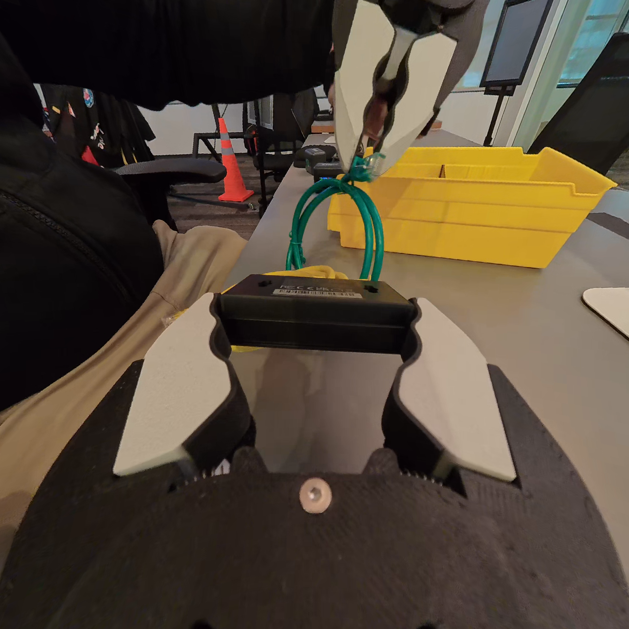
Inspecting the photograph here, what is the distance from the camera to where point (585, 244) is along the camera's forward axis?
384 millimetres

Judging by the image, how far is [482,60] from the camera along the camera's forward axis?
12.240ft

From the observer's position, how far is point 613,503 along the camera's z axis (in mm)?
149

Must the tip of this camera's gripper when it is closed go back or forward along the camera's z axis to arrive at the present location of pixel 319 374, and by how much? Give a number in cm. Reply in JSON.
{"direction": "forward", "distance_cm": 8.0}

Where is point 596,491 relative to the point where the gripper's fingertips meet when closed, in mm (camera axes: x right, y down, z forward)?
(163, 113, 10)

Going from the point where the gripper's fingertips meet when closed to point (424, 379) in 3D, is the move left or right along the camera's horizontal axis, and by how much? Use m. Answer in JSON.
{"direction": "right", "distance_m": 0.032}

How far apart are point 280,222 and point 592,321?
0.442 metres

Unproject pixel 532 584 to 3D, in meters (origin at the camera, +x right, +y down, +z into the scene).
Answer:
(0.033, 0.041, 0.040)

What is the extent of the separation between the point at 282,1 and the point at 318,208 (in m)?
0.306

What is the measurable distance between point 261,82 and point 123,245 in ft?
0.786

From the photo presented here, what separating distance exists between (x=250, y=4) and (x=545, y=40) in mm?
5301

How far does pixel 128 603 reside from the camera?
0.038 metres

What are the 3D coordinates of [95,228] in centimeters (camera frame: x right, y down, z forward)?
(-20.3, -7.9, 24.5)

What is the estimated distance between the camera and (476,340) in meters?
0.247

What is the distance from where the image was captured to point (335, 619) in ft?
0.120

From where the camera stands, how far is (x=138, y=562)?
0.041 meters

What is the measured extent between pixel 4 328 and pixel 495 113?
2128mm

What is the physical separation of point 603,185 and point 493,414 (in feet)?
1.173

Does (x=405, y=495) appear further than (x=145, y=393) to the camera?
No

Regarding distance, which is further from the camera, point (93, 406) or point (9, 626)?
point (93, 406)

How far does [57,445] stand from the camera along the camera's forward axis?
0.208 meters

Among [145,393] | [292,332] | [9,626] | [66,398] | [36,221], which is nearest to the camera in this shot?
[9,626]

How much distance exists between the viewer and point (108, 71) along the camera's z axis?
0.950 feet

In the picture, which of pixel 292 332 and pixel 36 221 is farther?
pixel 36 221

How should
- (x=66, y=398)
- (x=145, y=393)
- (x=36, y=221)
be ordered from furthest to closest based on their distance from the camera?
(x=66, y=398)
(x=36, y=221)
(x=145, y=393)

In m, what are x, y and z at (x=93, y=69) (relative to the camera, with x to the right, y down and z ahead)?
(-0.239, -0.264, 0.285)

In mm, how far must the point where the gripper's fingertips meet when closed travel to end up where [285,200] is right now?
510
